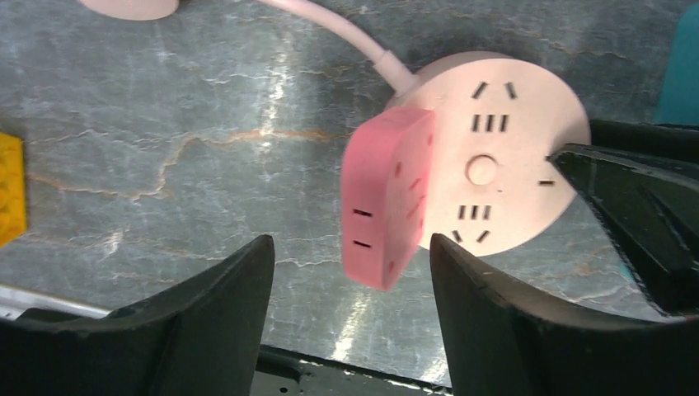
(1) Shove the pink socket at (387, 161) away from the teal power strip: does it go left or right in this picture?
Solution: left
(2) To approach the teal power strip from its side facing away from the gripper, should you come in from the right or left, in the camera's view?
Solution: right
